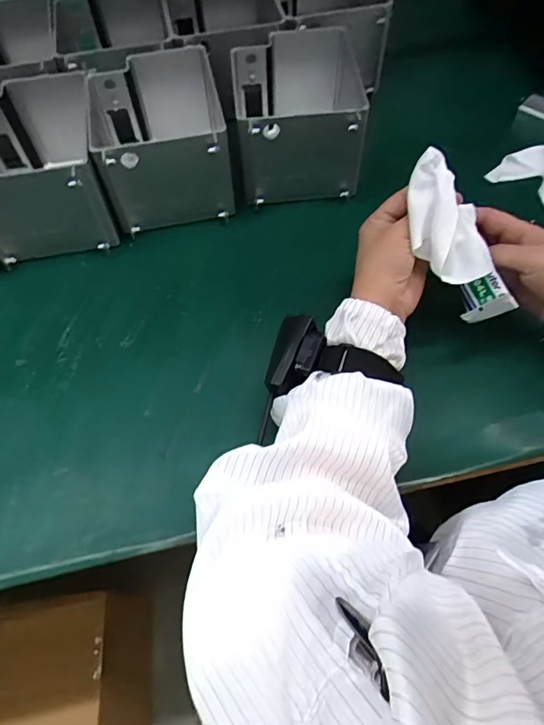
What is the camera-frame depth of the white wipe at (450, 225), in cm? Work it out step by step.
Edge pixels: (424, 152), (467, 283)
True size across the view ≈ 11.1 cm
Size in pixels = √((467 - 424)² + (283 - 152)²) = 138 px
Focal length ≈ 490 px
Depth = focal length × true size / size in pixels = 490 × 11.1 / 138 = 39.4 cm
